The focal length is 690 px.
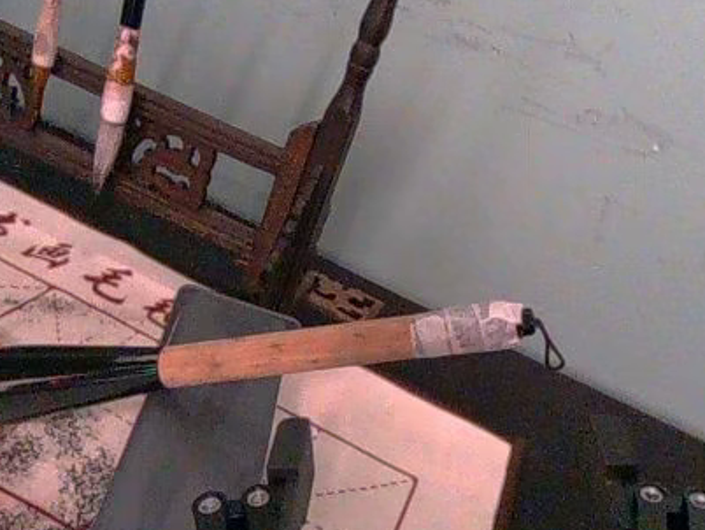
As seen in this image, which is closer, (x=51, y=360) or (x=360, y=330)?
(x=360, y=330)

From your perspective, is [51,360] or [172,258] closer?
[51,360]

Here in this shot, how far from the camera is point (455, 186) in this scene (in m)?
0.421

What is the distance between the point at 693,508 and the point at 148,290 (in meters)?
0.305

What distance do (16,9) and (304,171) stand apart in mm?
298

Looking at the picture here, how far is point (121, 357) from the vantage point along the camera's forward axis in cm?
23.1

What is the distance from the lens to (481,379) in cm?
40.7

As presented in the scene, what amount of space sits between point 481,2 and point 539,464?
252 mm

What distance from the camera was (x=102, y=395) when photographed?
0.750ft

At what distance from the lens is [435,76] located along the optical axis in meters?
0.397

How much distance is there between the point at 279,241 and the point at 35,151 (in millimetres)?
138

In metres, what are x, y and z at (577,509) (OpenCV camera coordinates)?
(0.112, 0.122, 0.341)

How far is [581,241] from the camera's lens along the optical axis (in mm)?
406

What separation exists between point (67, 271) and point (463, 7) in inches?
10.06

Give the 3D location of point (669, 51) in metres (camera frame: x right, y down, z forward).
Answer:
(0.168, -0.113, 0.346)

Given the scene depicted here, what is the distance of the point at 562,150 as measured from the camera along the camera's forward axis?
1.274ft

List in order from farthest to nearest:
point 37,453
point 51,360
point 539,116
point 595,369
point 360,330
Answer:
point 595,369
point 539,116
point 37,453
point 51,360
point 360,330

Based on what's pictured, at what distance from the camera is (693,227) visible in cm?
37.9

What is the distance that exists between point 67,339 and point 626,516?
272mm

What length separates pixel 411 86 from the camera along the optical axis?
0.405 meters

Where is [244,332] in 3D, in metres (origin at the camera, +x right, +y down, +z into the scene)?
(-0.041, 0.026, 0.274)

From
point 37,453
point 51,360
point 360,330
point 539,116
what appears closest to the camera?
point 360,330

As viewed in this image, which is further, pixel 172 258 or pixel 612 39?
pixel 172 258
